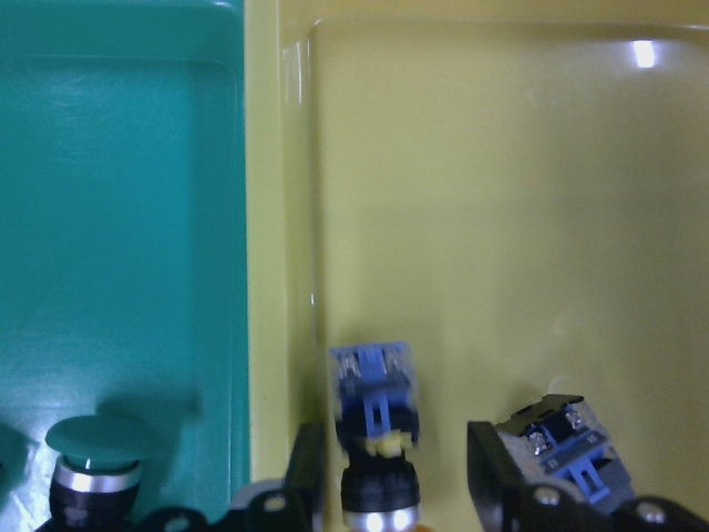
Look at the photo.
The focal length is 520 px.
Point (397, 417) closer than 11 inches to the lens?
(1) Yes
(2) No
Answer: 1
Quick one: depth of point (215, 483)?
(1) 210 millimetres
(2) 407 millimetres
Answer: 1
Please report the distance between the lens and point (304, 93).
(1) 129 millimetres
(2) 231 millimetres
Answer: 2
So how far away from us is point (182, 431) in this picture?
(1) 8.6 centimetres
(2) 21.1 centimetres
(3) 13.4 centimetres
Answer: 2
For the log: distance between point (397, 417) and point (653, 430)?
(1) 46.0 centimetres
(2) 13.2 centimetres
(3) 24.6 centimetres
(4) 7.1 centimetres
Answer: 2
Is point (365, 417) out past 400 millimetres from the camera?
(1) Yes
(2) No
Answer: 2
